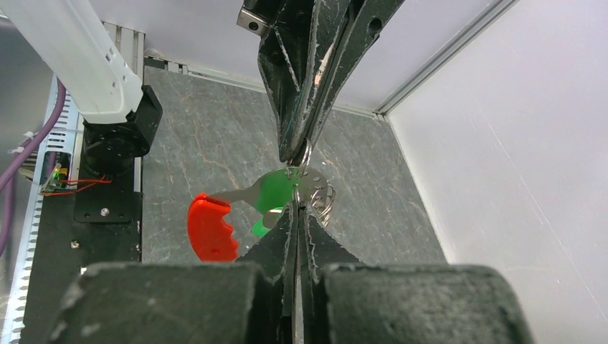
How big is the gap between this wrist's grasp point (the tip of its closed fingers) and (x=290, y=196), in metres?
0.012

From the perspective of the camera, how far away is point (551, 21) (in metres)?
0.670

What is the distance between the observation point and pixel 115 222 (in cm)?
42.6

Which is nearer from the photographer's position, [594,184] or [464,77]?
[594,184]

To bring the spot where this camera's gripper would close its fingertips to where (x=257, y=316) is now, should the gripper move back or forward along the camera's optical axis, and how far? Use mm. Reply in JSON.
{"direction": "back", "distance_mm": 111}

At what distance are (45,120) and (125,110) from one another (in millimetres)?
200

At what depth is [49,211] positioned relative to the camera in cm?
39.4

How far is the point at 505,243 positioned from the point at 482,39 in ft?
1.679

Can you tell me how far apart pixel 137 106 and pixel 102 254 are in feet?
0.656

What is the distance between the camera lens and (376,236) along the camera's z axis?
2.284ft

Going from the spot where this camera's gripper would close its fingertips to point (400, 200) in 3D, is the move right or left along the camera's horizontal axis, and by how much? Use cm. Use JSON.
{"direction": "right", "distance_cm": 25.8}

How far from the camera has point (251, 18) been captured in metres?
0.187

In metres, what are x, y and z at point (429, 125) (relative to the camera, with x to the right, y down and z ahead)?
(0.367, -0.139, 0.897)

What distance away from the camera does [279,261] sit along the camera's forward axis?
0.079 meters

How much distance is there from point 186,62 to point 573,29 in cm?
83.1

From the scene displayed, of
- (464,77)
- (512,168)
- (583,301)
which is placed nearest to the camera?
(583,301)

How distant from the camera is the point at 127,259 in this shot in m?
0.417

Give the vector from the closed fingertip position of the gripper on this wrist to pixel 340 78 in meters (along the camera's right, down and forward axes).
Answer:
(0.021, -0.065, 0.008)

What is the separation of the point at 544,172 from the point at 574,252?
0.554ft

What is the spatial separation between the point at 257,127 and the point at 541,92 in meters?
0.629

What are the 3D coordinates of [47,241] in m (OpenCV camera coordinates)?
(-0.314, 0.085, 0.378)

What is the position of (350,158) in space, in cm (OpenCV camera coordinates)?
(12.3, -3.6, 78.7)

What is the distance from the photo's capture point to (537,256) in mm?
661

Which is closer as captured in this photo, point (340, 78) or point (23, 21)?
point (340, 78)

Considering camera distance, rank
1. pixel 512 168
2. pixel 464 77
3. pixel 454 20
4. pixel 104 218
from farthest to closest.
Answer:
pixel 464 77, pixel 454 20, pixel 512 168, pixel 104 218

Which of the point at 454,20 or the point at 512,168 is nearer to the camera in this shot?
the point at 512,168

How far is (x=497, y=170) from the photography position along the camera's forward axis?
0.737 metres
